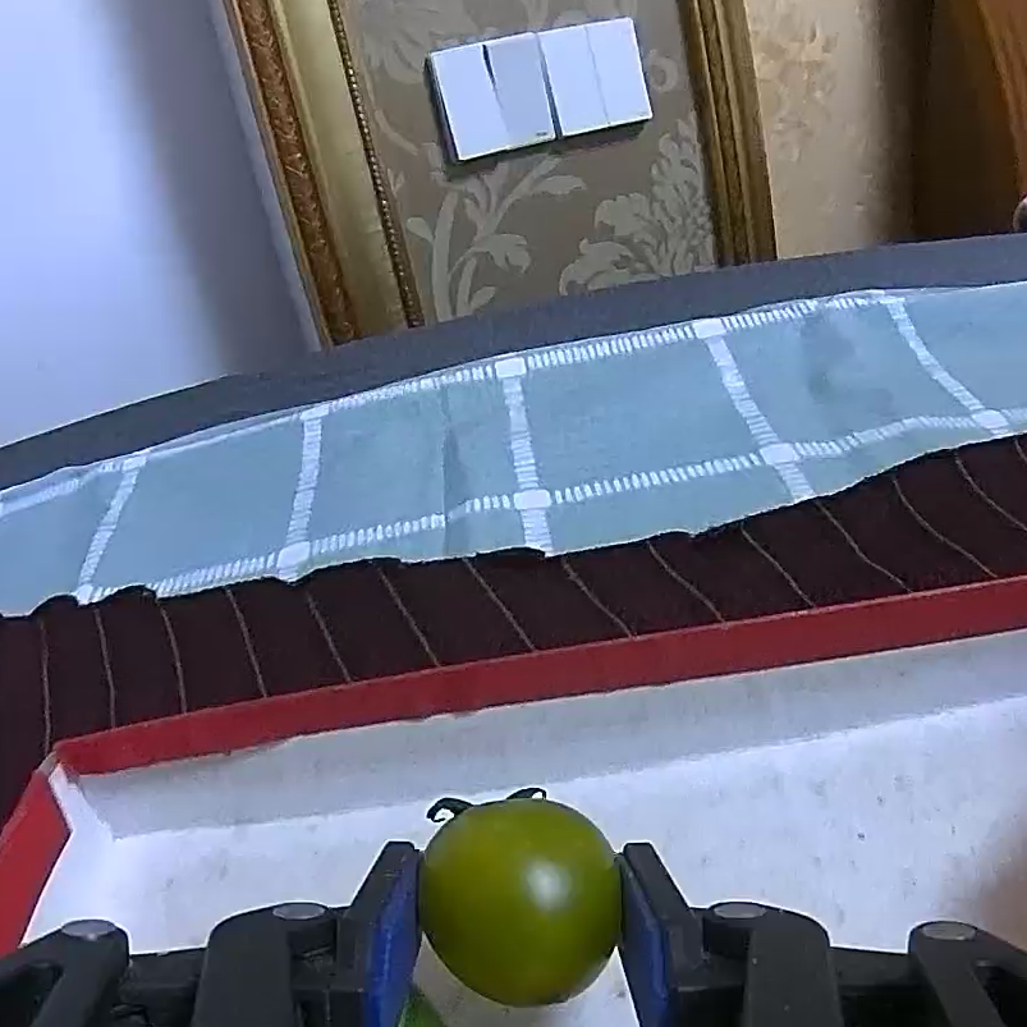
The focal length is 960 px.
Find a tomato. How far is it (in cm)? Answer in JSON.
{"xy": [521, 899], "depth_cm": 13.2}
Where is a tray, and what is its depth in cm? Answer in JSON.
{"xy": [400, 701], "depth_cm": 21.6}
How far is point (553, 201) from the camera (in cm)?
71.6
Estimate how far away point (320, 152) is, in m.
0.617
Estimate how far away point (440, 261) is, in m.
0.710
